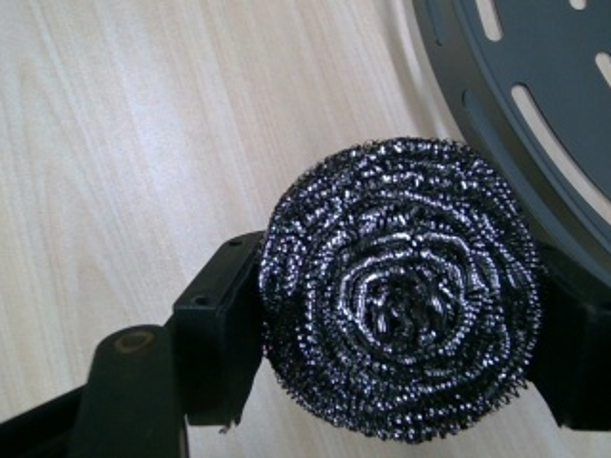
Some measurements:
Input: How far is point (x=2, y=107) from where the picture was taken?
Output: About 18.5cm from the camera.
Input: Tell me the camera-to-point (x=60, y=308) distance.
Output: About 18.0cm.
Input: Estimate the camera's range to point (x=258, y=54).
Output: Roughly 17.8cm.
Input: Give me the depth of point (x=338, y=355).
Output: Roughly 7.1cm.
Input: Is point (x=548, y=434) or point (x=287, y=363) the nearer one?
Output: The closer one is point (x=287, y=363).
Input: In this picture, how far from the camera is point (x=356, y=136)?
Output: Estimated at 17.4cm.
